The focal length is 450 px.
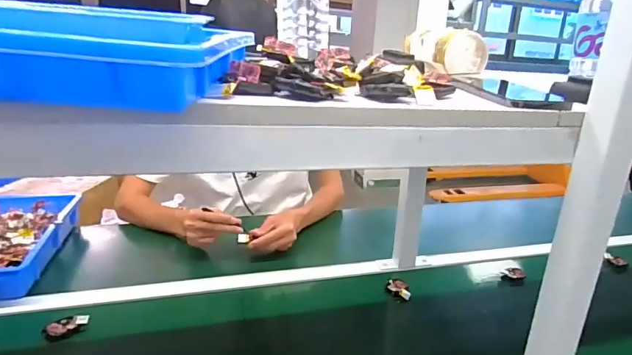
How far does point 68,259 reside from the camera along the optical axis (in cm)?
99.2

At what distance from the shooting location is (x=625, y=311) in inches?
59.22

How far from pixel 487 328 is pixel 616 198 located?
0.43m

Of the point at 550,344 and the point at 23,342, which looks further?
the point at 23,342

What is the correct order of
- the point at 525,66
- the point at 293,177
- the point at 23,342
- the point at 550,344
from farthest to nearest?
1. the point at 525,66
2. the point at 293,177
3. the point at 23,342
4. the point at 550,344

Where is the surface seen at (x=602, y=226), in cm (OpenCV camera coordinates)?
(29.8, 5.0, 42.4)

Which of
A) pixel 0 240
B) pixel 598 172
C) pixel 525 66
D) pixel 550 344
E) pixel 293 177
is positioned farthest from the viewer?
pixel 525 66

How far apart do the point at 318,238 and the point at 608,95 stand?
0.79 m

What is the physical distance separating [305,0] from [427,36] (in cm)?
17.9

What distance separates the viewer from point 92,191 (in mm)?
2312

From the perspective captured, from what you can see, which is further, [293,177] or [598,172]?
[293,177]

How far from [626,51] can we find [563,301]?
0.27 m

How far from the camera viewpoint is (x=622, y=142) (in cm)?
40.0

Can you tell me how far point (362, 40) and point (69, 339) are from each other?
2399 mm

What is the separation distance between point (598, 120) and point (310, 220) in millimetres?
723

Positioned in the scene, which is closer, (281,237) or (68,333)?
(68,333)

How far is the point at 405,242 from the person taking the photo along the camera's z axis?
896 millimetres

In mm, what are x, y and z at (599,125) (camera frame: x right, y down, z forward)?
(280, -52, 409)

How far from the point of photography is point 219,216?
2.967ft

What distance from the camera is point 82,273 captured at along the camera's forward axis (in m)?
1.00

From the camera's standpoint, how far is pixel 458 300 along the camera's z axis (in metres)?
0.83

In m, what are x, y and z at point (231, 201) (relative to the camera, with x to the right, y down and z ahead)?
(-0.202, 0.062, 1.163)

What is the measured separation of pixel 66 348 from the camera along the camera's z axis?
0.71 meters
